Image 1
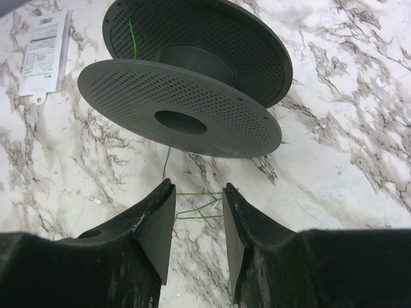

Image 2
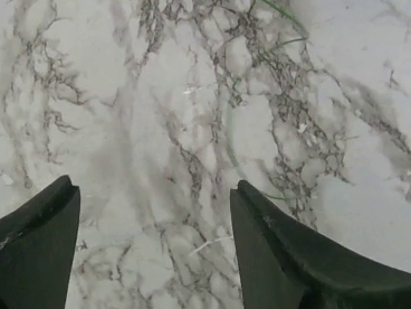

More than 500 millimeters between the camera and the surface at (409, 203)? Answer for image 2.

Nope.

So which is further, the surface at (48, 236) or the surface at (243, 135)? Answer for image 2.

The more distant is the surface at (243, 135).

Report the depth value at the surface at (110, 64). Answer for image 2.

Estimated at 385 millimeters.

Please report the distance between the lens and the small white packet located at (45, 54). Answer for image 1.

The small white packet located at (45, 54) sits about 444 millimeters away.

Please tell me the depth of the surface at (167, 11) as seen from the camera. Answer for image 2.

401 millimeters from the camera.

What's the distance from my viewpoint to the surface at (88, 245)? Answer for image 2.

Looks like 333 millimeters.

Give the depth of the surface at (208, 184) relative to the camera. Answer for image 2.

Approximately 347 millimeters.

